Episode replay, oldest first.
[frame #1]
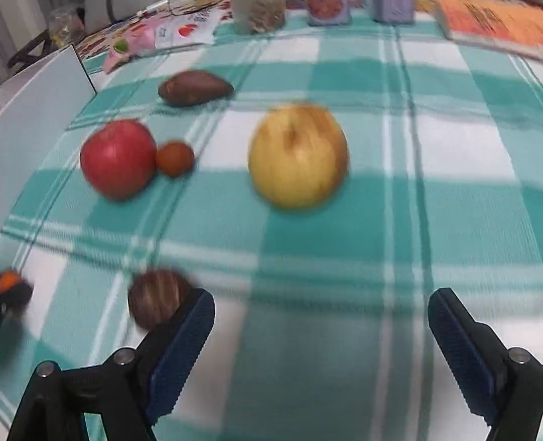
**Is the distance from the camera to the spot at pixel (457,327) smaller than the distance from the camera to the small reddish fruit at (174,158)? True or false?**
true

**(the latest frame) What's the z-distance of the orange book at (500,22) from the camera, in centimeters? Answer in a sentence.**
The image puts the orange book at (500,22) at a depth of 28.3 centimeters.

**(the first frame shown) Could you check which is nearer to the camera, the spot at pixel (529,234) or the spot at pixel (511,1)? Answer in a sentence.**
Depth-wise, of the spot at pixel (529,234) and the spot at pixel (511,1), the nearer is the spot at pixel (529,234).

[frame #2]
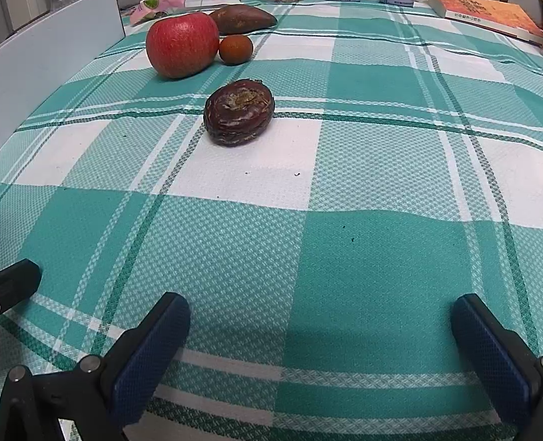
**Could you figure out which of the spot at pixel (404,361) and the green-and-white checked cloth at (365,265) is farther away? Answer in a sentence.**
When the spot at pixel (404,361) and the green-and-white checked cloth at (365,265) are compared by camera distance, the farther is the green-and-white checked cloth at (365,265).

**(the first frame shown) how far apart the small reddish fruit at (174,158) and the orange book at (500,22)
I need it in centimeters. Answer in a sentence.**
Taking depth into account, the small reddish fruit at (174,158) and the orange book at (500,22) are 46.7 centimeters apart.

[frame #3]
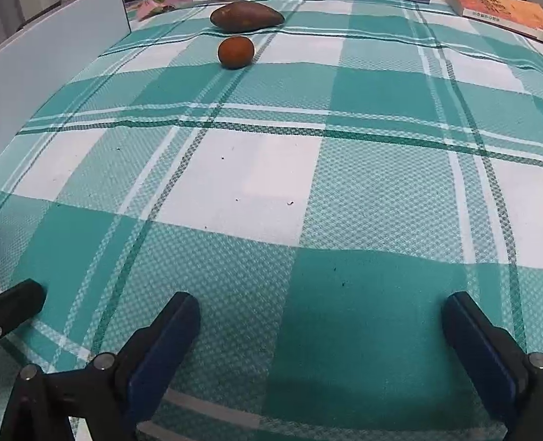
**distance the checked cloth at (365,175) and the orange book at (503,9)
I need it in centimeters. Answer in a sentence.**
Measured in 3D, the distance from the checked cloth at (365,175) to the orange book at (503,9) is 48.9 centimeters.

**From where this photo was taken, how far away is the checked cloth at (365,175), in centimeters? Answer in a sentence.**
Seen from the camera, the checked cloth at (365,175) lies at a depth of 15.1 centimeters.

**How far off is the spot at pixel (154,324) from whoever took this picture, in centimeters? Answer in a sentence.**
The camera depth at the spot at pixel (154,324) is 9.2 centimeters.

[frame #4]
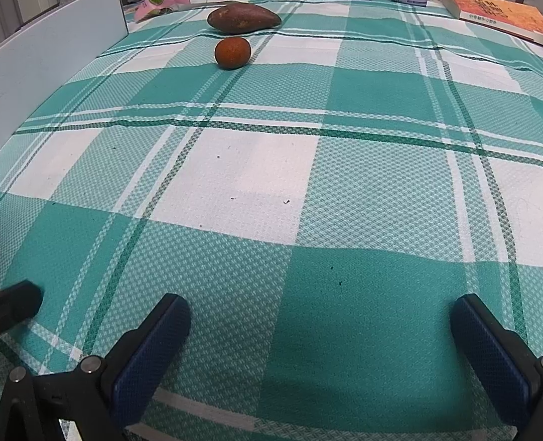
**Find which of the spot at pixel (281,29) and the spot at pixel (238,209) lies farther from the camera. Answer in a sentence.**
From the camera's viewpoint, the farther of the spot at pixel (281,29) and the spot at pixel (238,209) is the spot at pixel (281,29).

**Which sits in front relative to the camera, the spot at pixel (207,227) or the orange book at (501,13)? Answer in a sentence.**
Comparing the spot at pixel (207,227) with the orange book at (501,13), the nearer to the camera is the spot at pixel (207,227).

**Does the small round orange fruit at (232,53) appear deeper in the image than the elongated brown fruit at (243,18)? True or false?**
false

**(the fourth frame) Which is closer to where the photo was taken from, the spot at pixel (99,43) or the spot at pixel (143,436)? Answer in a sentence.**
Of the spot at pixel (143,436) and the spot at pixel (99,43), the one nearer the lens is the spot at pixel (143,436).

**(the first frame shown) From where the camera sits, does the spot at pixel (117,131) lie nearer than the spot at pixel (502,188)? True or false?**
false

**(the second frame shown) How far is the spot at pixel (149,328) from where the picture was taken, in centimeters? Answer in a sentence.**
The camera's distance to the spot at pixel (149,328) comes out to 8.7 centimeters.

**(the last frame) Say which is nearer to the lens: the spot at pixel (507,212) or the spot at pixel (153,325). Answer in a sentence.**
Measured from the camera, the closer of the spot at pixel (507,212) and the spot at pixel (153,325) is the spot at pixel (153,325).

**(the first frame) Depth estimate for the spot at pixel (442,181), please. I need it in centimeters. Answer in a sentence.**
In camera coordinates, the spot at pixel (442,181) has a depth of 18.7 centimeters.

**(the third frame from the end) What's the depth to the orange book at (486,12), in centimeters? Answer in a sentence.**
From the lens, the orange book at (486,12) is about 34.3 centimeters away.

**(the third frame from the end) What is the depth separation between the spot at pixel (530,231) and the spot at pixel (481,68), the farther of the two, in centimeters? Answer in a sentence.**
Seen from the camera, the spot at pixel (481,68) lies further off than the spot at pixel (530,231) by about 11.7 centimeters.

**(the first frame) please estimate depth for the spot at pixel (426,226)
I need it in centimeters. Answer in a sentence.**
The spot at pixel (426,226) is at a depth of 17.2 centimeters.

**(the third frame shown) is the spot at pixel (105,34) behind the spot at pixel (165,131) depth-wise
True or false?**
true

